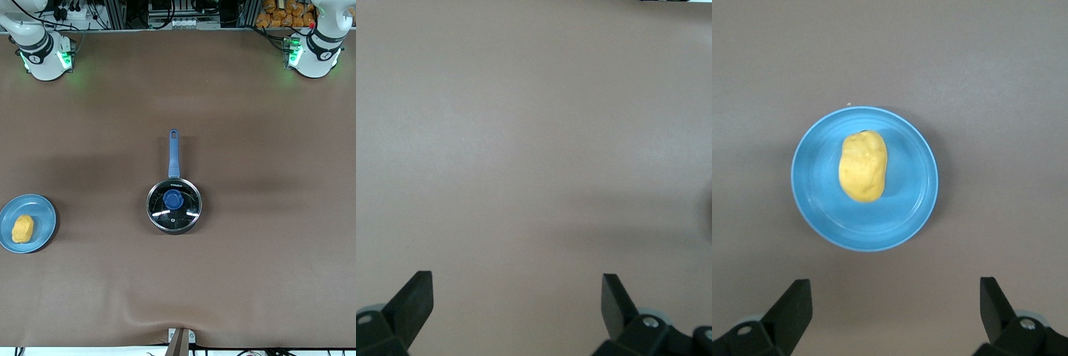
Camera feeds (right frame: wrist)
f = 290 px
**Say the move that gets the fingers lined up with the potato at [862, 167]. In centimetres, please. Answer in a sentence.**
Adjust 5.1 cm left and 5.2 cm up.

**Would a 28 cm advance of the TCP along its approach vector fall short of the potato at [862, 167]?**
no

